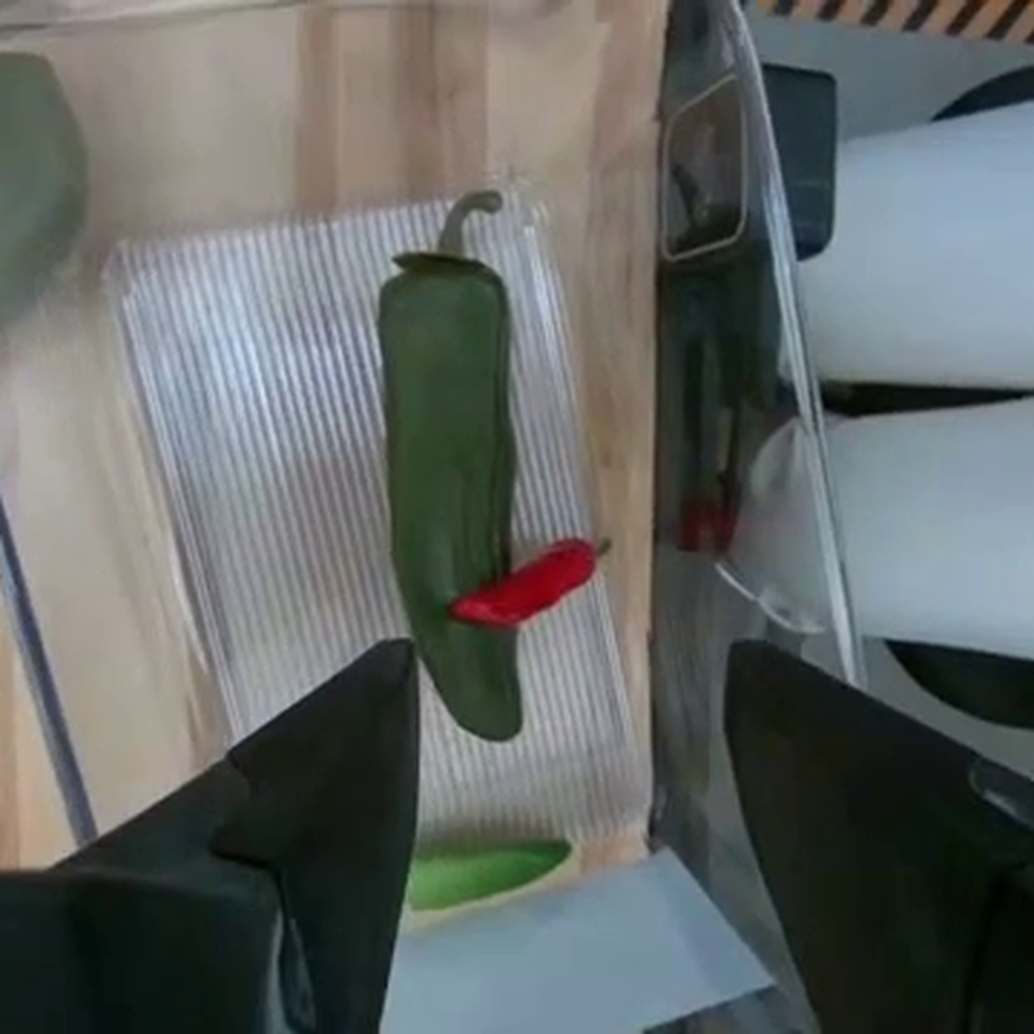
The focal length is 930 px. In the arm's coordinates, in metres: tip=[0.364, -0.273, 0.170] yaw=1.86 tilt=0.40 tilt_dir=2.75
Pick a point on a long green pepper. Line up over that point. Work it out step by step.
Long green pepper: pixel (443, 492)
Going straight down, the gripper lands at: (390, 580)
Error right in the picture ≈ 0.013 m
Error up in the picture ≈ 0.022 m
Picture right, in the arm's axes = (cos(yaw), sin(yaw)) = (cos(1.86), sin(1.86)) = (-0.285, 0.958)
Picture up, in the arm's axes = (-sin(yaw), cos(yaw)) = (-0.958, -0.285)
Move = error right × picture right + error up × picture up = 0.013 × (-0.285, 0.958) + 0.022 × (-0.958, -0.285) = (-0.025, 0.006) m
Target = tip + move = (0.364, -0.273) + (-0.025, 0.006) = (0.339, -0.267) m
Length of the move = √((-0.025)² + 0.006²) = 0.026 m
Lined up to begin with (within 0.02 m)? 0.026 ≥ 0.02, so no
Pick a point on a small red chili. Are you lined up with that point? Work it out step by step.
Small red chili: pixel (524, 584)
Going straight down, the gripper lands at: (390, 580)
Error right in the picture ≈ 0.035 m
Error up in the picture ≈ -0.002 m
Picture right, in the arm's axes = (cos(yaw), sin(yaw)) = (cos(1.86), sin(1.86)) = (-0.285, 0.958)
Picture up, in the arm's axes = (-sin(yaw), cos(yaw)) = (-0.958, -0.285)
Move = error right × picture right + error up × picture up = 0.035 × (-0.285, 0.958) + (-0.002) × (-0.958, -0.285) = (-0.008, 0.034) m
Target = tip + move = (0.364, -0.273) + (-0.008, 0.034) = (0.356, -0.239) m
Length of the move = √((-0.008)² + 0.034²) = 0.035 m
Lined up (within 0.02 m)? 0.035 ≥ 0.02, so no
